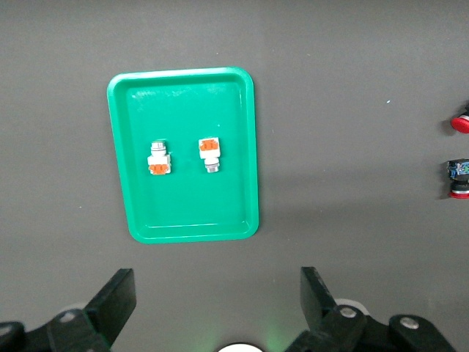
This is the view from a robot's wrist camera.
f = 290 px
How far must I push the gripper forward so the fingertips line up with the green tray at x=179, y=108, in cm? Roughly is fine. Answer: About 39 cm
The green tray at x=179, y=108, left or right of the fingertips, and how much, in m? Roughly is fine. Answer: Left: 0.10 m
